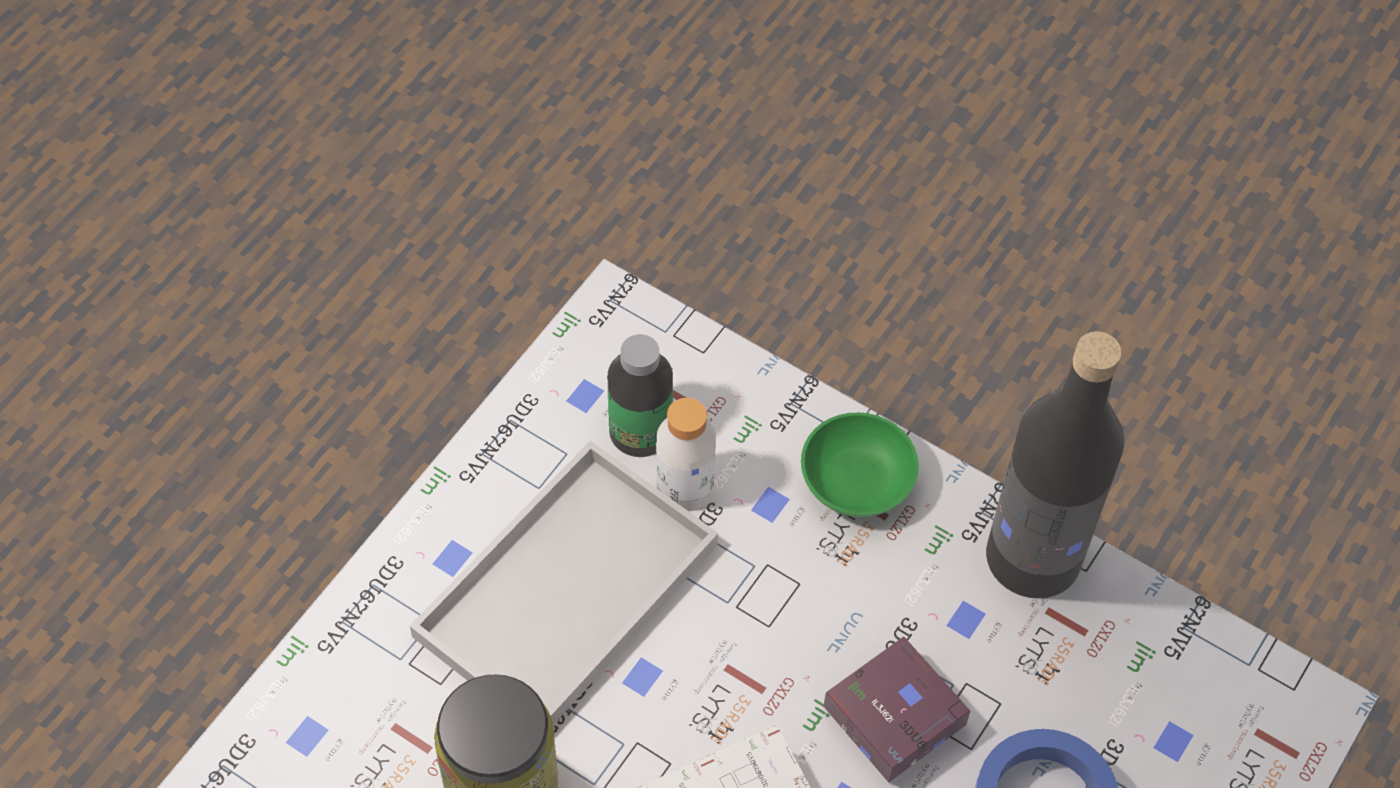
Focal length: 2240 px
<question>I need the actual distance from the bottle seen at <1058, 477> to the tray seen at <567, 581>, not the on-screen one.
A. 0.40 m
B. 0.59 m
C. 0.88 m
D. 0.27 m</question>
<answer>A</answer>
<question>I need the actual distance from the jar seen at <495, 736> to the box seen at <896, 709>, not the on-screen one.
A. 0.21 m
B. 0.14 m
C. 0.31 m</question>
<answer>C</answer>
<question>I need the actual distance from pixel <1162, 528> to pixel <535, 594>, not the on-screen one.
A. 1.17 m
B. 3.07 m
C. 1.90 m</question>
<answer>A</answer>
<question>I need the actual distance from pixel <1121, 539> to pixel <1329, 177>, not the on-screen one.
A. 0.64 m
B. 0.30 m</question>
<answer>A</answer>
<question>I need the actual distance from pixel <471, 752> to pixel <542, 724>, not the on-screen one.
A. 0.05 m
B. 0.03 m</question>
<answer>A</answer>
